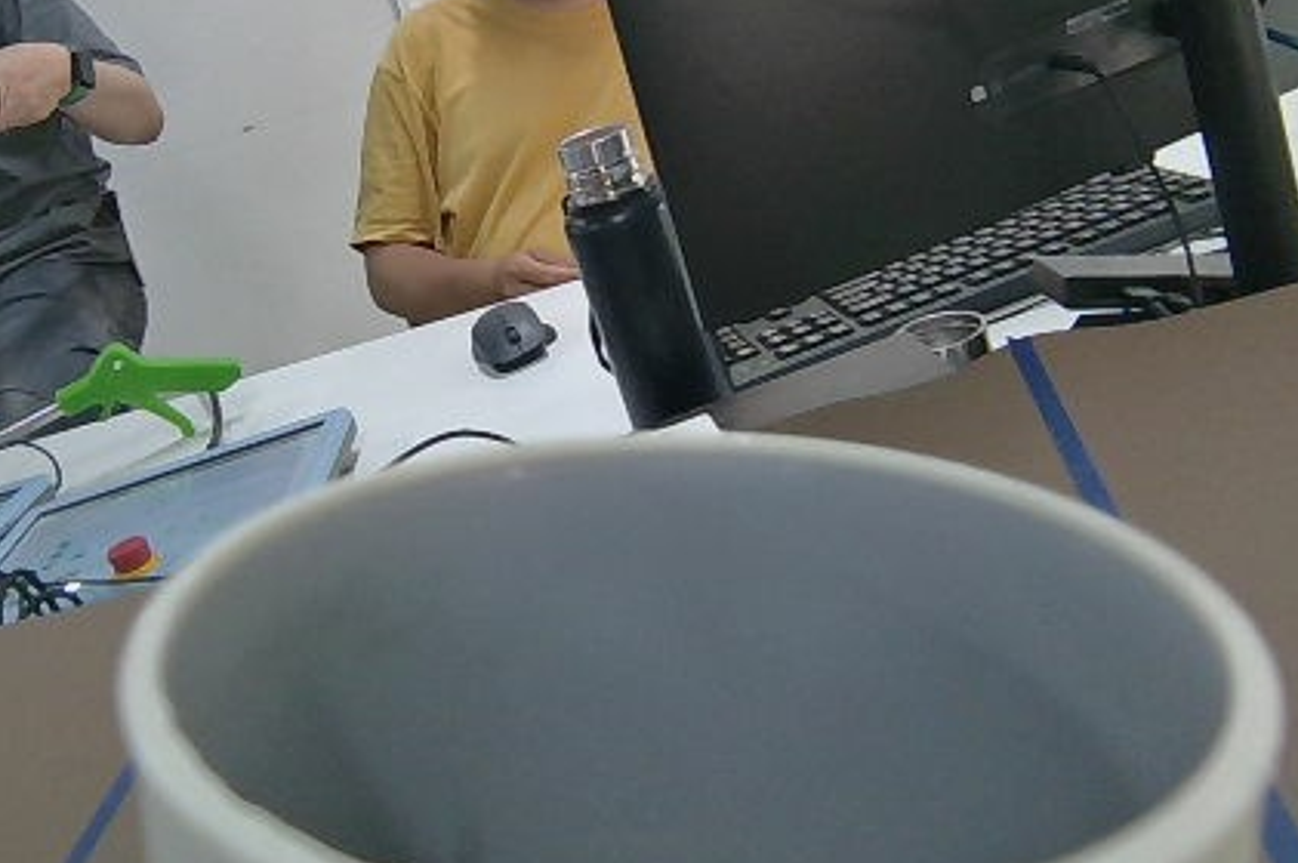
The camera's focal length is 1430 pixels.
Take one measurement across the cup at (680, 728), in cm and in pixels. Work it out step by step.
Physical size ≈ 8.1 cm
Opposite edges: (124, 728), (1277, 728)
Apparent size = 1277 - 124 = 1153 px
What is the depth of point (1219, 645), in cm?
10.9
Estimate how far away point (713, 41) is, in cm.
70.6
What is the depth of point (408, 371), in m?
1.315
